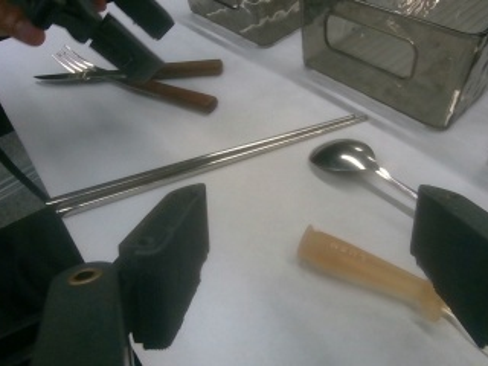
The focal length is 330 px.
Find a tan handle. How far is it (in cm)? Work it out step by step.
Pixel: (333, 255)
Edges: (300, 241), (442, 305)
Size in the image = √((442 - 300)² + (305 - 241)²) = 156 px
Physical size ≈ 7.7 cm
Depth = focal length · physical size / size in the image = 330 · 7.7 / 156 = 16.3 cm
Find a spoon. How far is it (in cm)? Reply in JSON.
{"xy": [343, 156], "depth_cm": 23.4}
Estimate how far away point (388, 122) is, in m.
0.26
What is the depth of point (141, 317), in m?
0.07
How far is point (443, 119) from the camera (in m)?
0.24
